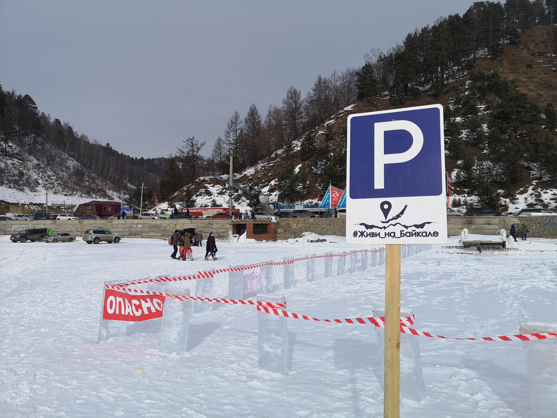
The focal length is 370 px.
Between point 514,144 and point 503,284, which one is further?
point 514,144

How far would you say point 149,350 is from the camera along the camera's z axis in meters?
5.37

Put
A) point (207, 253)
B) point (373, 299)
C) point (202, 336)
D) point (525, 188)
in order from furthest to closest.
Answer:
point (525, 188), point (207, 253), point (373, 299), point (202, 336)

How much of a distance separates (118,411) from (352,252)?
39.4ft

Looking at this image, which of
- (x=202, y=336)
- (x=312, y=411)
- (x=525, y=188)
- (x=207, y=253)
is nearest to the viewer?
(x=312, y=411)

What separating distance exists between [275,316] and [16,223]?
154 ft

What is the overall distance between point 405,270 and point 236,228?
22.7 meters

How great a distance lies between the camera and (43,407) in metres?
3.57

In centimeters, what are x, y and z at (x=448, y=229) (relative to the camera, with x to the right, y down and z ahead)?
(1461, 177, 3198)

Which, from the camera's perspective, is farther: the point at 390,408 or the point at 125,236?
the point at 125,236

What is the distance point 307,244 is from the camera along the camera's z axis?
2936 centimetres

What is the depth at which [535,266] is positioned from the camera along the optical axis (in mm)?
14000

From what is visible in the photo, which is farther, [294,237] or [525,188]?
[525,188]

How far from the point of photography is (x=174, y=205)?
68.5 metres

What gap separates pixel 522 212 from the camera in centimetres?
3278

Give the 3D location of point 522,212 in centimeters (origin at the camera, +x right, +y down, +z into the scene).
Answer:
(2165, 27, 3300)

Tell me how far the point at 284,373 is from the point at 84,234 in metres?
32.1

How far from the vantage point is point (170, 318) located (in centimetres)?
516

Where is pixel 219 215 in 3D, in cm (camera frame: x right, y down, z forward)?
(-623, 71, 3922)

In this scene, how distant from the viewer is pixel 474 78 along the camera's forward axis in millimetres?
72688

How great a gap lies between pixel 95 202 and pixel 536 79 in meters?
88.3

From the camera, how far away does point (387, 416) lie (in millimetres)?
2355

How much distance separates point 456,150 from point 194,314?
59.4 metres
